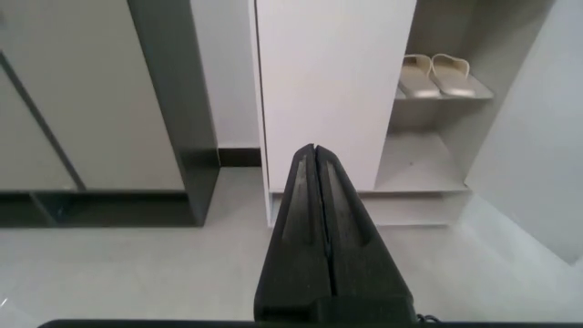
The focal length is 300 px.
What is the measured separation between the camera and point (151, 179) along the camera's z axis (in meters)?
0.63

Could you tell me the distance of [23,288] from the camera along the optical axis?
0.63m

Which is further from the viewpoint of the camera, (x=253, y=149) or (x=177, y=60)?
(x=253, y=149)

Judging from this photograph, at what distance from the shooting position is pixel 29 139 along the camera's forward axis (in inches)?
22.62

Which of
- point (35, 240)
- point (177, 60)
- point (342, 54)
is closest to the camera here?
point (342, 54)

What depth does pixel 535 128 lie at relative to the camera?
0.49 metres

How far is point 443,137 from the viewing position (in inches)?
29.72

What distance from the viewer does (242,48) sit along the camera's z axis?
69.9 centimetres

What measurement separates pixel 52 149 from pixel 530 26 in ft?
2.82

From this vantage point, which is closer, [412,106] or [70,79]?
[70,79]

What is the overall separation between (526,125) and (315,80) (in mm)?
354

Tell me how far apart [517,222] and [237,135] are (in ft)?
2.17

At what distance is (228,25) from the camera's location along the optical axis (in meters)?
0.67

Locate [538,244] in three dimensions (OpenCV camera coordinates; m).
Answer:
(0.568, 0.173, 0.687)

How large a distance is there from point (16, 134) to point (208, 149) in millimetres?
363

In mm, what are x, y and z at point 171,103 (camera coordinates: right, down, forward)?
(-210, -116, 551)

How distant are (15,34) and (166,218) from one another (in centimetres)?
42.7

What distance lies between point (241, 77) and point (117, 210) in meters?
0.43

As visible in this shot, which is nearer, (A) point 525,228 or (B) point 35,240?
(A) point 525,228

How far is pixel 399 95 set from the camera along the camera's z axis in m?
0.57

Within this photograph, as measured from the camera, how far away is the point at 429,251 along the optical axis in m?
0.68

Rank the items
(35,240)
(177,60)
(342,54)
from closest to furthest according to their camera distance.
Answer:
1. (342,54)
2. (177,60)
3. (35,240)

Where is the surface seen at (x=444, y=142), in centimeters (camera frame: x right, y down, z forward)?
(38.6, -6.3, 75.4)
